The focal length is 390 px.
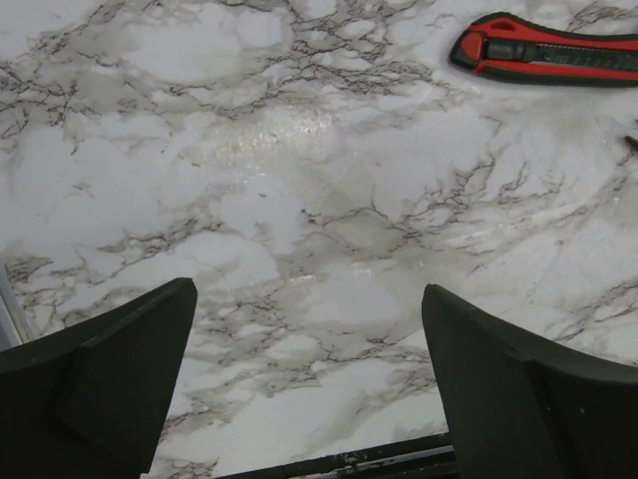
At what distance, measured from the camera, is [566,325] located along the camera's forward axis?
319mm

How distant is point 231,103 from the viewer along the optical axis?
281mm

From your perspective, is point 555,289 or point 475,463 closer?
point 475,463

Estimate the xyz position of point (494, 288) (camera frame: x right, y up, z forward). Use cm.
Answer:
(13.9, -3.6, 31.2)

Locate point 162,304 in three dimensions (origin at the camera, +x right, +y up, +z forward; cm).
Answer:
(-4.9, -1.9, 11.9)

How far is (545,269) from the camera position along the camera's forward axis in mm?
309

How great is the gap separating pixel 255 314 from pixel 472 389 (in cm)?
24.0

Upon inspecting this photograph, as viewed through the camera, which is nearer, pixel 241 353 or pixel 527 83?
pixel 527 83

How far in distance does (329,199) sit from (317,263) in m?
0.052

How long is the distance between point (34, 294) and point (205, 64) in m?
0.231

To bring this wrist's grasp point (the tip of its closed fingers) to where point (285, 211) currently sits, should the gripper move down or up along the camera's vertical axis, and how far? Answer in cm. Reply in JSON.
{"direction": "up", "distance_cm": 4.4}

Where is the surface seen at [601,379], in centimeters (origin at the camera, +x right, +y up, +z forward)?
(4.4, -2.1, 6.0)

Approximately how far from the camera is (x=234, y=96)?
0.280 metres

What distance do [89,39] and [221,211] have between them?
0.150m

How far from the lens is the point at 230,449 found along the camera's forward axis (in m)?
0.349

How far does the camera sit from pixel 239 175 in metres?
0.293

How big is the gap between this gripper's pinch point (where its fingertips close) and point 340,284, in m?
0.165

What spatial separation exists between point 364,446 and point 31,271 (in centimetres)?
31.7

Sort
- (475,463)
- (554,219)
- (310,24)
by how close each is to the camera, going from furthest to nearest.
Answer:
(554,219) → (310,24) → (475,463)

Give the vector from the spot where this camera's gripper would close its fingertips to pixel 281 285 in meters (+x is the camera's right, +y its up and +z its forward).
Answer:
(-0.026, -0.014, 0.163)

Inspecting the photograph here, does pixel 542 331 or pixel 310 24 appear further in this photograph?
pixel 542 331

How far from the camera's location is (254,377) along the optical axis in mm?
332

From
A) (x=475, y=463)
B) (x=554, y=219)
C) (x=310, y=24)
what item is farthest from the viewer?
(x=554, y=219)

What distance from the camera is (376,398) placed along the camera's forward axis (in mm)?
336

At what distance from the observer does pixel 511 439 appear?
0.077m

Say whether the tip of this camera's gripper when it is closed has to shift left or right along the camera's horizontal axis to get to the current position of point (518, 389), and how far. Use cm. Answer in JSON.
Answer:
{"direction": "right", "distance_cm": 4.4}

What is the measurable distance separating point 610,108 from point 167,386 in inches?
13.20
